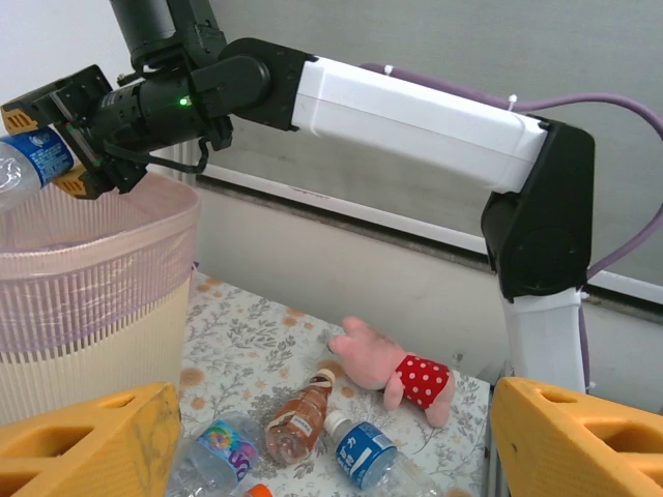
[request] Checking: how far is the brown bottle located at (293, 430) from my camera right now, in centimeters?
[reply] around 47.3 cm
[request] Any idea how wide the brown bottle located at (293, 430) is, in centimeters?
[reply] around 5.3 cm
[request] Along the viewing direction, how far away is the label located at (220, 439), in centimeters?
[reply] around 45.8 cm
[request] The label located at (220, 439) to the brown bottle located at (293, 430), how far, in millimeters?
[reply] around 83 mm
